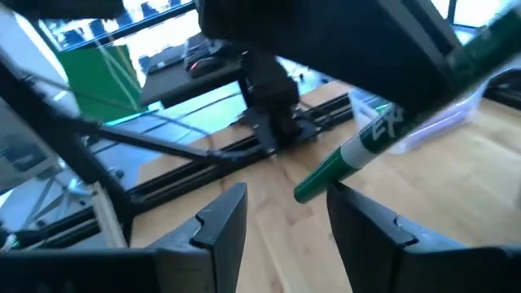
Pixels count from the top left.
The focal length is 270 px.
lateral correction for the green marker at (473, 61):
right
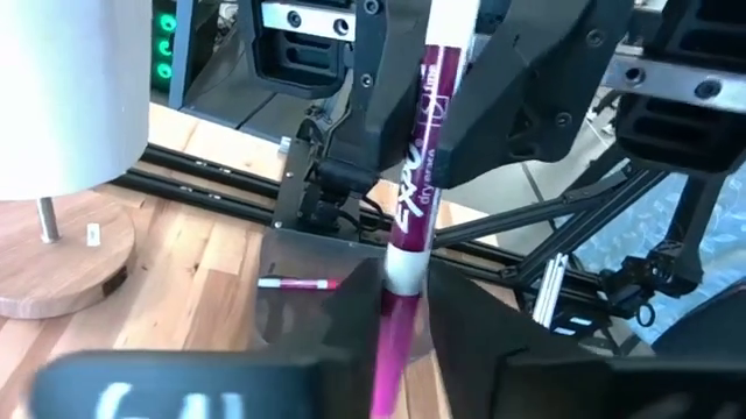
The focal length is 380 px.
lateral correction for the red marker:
left
